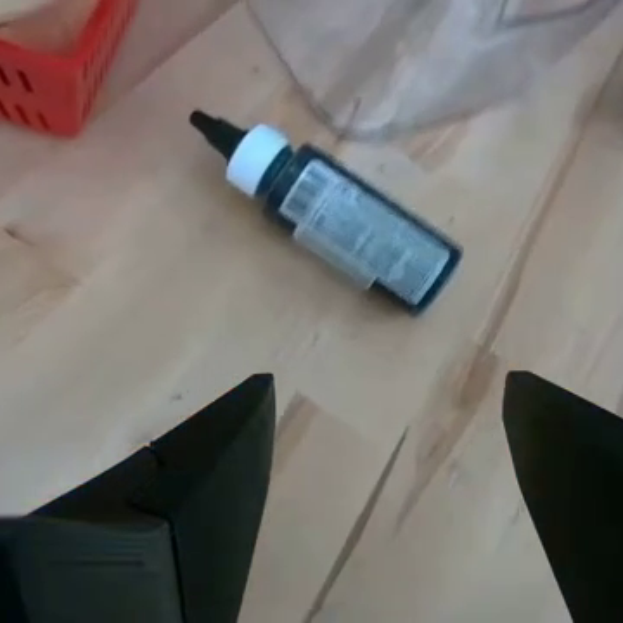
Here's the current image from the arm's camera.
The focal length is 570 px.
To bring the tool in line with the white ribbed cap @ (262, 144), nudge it left.
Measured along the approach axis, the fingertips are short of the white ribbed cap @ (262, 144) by 12.7 cm.
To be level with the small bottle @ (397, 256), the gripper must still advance 11.0 cm.
